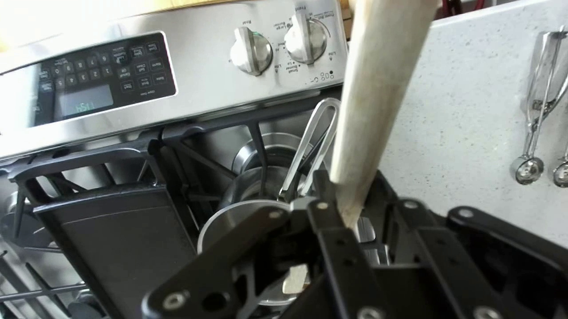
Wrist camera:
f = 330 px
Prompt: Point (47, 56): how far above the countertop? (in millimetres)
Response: Approx. 15 mm.

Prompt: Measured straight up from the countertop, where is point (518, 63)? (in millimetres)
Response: Approx. 0 mm.

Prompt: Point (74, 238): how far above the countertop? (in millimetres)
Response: Approx. 94 mm.

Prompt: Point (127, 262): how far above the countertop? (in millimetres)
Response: Approx. 91 mm.

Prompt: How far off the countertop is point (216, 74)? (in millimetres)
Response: Approx. 29 mm.

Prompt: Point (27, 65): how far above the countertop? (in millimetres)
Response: Approx. 17 mm.

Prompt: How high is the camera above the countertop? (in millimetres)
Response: Approx. 447 mm.

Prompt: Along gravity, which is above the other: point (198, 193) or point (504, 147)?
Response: Point (198, 193).

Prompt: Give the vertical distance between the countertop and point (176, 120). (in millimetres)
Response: Approx. 43 mm.

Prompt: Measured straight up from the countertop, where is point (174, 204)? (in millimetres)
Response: Approx. 88 mm.

